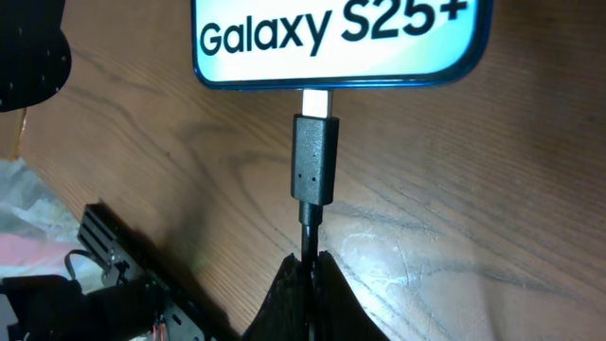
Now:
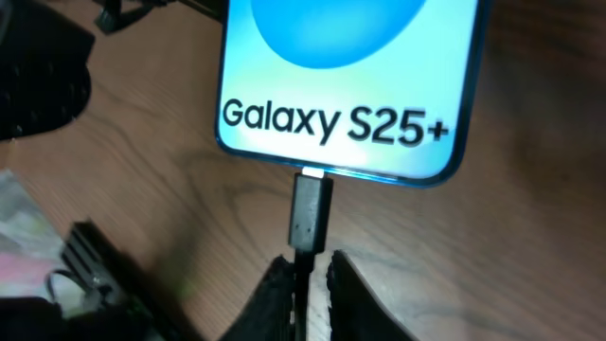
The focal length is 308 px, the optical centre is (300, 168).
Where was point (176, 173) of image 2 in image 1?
[180, 148]
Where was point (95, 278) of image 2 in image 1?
[112, 256]
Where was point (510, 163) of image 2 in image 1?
[527, 108]
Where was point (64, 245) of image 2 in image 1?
[81, 226]
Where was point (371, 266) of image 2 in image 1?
[382, 227]
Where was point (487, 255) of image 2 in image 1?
[502, 207]
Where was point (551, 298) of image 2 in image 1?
[572, 247]
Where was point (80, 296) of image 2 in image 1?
[100, 274]
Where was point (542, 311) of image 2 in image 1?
[562, 260]
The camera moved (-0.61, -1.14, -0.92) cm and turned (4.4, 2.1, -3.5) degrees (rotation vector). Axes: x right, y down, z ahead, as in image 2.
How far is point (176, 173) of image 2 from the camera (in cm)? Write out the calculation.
In image 1: (180, 148)
Lens distortion: small
With the camera's turn undone = (180, 148) rotated by (-4.4, -2.1, 3.5) degrees = (168, 164)
Disparity in y = 164 - 173 = -9 px, too small to triangulate
Depth ≈ 39.3 cm
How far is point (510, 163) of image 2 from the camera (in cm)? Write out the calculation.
In image 1: (527, 108)
Lens distortion: small
With the camera's turn undone = (527, 108) rotated by (-4.4, -2.1, 3.5) degrees = (510, 147)
Disparity in y = 147 - 163 = -16 px
Pixels from centre = 147 - 168 = -21 px
Depth = (focal length × move down - pixels from centre × move ahead) / disparity = (308 × (-1.14) - (-21) × (-0.92)) / (-16) = (-351.12 - 19.32) / (-16) = -370.44 / (-16) = 23.2 cm
